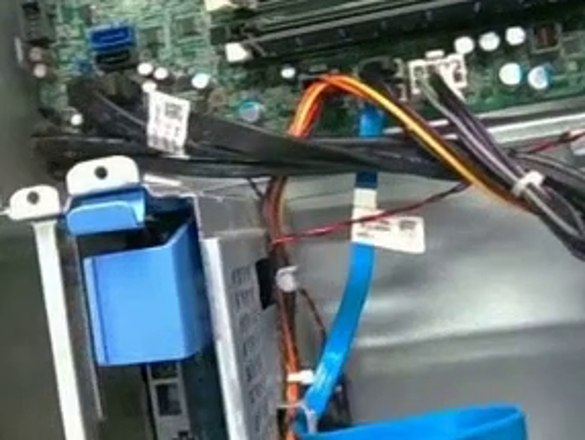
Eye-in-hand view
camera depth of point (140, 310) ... 7.3 inches
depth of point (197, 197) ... 7.7 inches
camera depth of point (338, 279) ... 13.2 inches
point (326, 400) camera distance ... 10.3 inches
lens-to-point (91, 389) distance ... 7.6 inches
